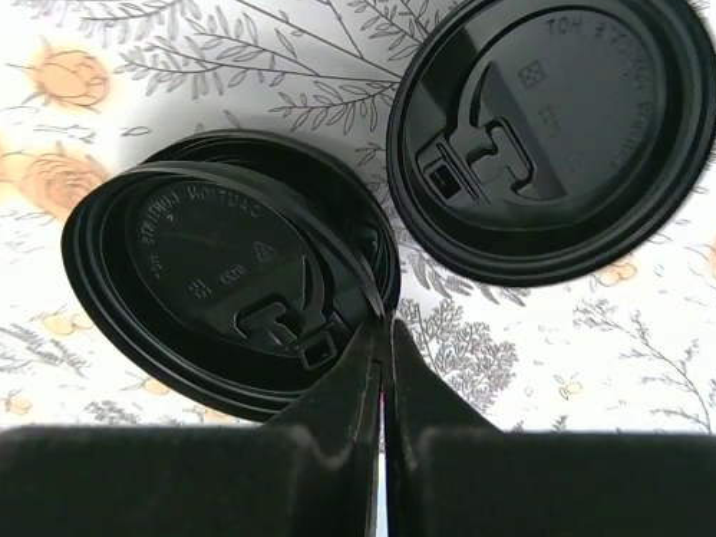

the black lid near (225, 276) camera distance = 17.1 cm
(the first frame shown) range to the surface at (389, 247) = 17.6 cm
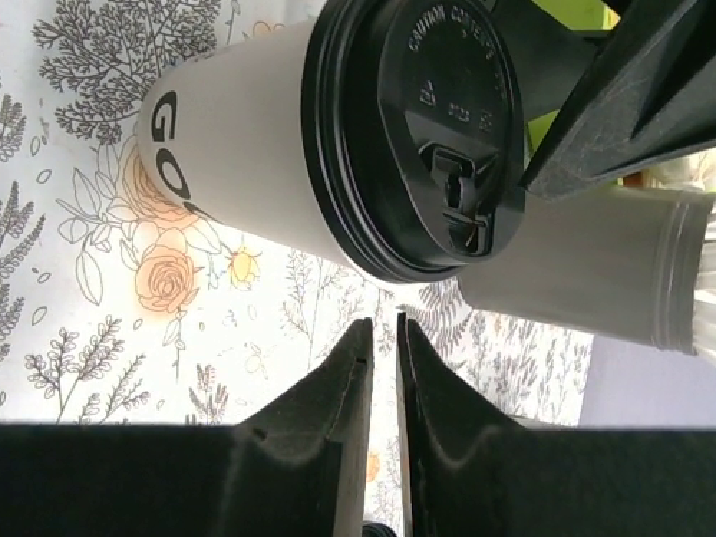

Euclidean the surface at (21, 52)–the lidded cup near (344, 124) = 12.0 cm
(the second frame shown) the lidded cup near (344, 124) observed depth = 13.6 cm
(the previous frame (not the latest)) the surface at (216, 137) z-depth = 16.8 cm
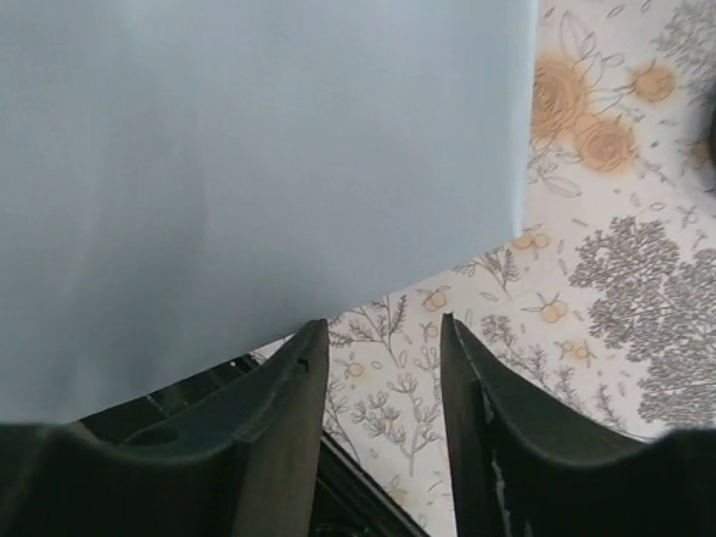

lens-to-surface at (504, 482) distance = 6.4 cm
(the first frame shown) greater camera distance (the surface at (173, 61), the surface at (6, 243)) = The surface at (6, 243)
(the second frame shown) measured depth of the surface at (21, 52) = 18.4 cm
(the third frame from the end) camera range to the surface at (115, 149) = 17.8 cm
